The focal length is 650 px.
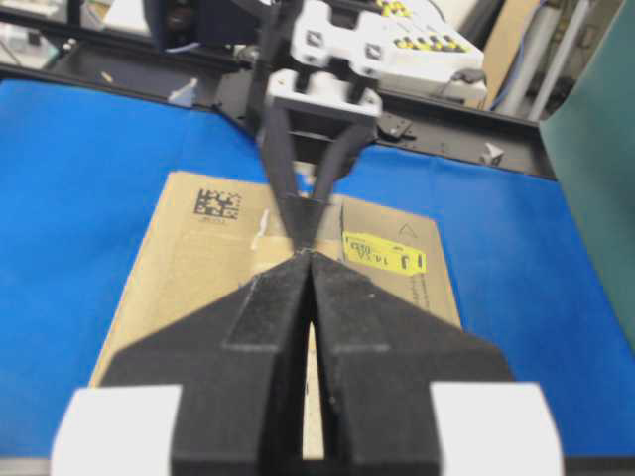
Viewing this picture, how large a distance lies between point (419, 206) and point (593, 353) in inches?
9.18

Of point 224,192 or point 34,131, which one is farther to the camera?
point 34,131

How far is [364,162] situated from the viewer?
0.76 m

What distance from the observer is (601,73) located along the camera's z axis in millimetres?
812

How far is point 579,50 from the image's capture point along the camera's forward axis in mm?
3049

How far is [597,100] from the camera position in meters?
0.80

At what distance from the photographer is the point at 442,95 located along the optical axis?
3.841ft

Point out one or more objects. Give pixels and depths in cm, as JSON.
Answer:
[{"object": "yellow sticker", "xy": [382, 253], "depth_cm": 44.6}]

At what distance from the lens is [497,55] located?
2.71 metres

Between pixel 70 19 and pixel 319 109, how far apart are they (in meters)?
0.70

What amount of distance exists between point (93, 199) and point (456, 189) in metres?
0.40

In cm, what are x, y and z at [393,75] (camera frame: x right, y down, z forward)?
(14.2, -30.4, 114.7)

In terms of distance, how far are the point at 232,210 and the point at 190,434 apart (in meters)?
0.39

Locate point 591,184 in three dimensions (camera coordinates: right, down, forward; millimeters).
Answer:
(325, -72, 752)

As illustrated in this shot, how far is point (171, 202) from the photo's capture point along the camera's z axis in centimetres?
44.0

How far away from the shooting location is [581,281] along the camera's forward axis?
0.66 meters

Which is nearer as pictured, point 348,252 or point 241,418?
point 241,418

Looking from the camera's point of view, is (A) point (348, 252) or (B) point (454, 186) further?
(B) point (454, 186)
